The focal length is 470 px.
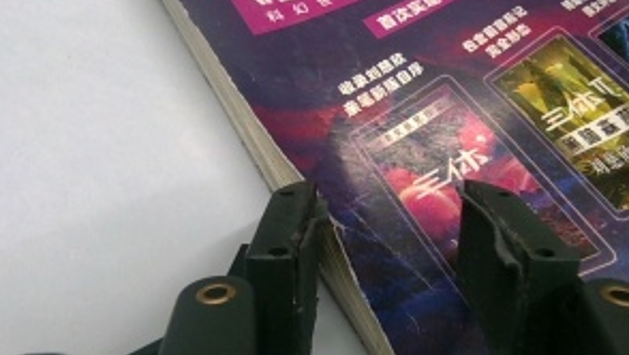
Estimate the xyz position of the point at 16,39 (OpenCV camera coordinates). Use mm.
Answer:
(-94, -44, 154)

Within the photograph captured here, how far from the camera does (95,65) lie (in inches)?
5.88

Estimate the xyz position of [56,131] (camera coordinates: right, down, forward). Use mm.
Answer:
(-71, -13, 134)

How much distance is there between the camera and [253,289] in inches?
2.78

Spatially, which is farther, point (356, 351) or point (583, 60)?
point (583, 60)

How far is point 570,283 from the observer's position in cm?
6.7

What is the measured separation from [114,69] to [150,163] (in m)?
0.04

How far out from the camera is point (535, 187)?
10.7 centimetres

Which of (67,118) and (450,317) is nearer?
(450,317)

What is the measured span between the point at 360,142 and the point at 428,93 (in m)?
0.03

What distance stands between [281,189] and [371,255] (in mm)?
23

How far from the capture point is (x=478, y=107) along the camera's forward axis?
127mm

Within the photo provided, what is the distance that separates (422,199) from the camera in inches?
4.08

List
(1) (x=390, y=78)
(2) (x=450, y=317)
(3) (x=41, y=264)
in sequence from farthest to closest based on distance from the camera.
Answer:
1. (1) (x=390, y=78)
2. (3) (x=41, y=264)
3. (2) (x=450, y=317)

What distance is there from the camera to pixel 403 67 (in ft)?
0.47

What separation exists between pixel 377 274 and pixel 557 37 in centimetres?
11.5

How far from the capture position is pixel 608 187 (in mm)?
121

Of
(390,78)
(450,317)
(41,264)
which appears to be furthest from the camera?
(390,78)

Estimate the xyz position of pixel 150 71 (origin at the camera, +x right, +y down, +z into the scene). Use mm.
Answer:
(-50, -33, 149)

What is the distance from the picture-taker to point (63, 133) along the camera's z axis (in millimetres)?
134

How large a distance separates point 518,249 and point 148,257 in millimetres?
84

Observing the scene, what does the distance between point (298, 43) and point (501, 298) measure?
97 mm

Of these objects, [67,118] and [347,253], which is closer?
[347,253]
